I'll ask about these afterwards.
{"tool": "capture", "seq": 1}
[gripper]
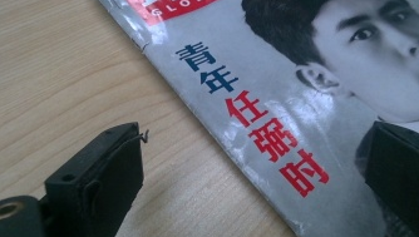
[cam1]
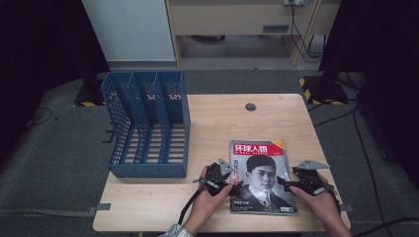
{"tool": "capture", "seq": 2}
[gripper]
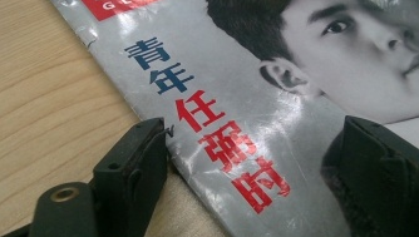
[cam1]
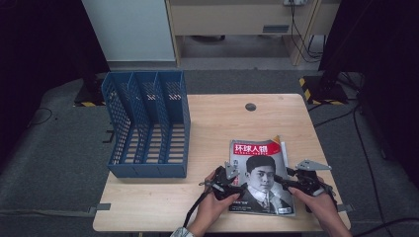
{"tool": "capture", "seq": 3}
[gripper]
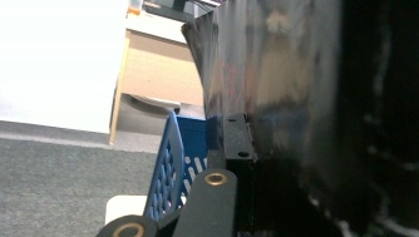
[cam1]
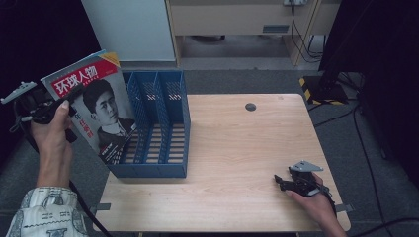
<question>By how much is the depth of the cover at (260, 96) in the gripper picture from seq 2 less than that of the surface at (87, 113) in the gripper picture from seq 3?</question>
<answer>139.6cm</answer>
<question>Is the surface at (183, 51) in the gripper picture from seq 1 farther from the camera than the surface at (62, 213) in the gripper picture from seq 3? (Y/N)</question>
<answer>N</answer>
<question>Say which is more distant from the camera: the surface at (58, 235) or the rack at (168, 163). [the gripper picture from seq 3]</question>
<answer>the surface at (58, 235)</answer>
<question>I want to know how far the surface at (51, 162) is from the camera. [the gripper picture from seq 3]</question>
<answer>approximately 135.4cm</answer>
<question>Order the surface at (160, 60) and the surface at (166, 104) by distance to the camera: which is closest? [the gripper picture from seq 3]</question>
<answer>the surface at (160, 60)</answer>
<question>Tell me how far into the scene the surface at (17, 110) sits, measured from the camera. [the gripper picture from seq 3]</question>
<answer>approximately 141.4cm</answer>
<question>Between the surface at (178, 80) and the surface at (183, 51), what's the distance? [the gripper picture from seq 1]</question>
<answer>approximately 2.1cm</answer>
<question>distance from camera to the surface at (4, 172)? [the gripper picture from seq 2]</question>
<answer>approximately 10.8cm</answer>
